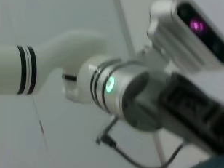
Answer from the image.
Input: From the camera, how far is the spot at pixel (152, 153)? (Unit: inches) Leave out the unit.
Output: 58.1
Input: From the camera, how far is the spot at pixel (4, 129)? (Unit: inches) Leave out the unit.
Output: 55.6
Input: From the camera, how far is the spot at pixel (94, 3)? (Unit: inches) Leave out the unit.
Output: 58.1
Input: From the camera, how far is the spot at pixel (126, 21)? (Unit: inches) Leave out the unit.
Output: 57.5
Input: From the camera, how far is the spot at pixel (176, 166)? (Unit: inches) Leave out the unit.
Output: 54.0
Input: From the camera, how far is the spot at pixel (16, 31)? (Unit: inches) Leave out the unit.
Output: 56.5
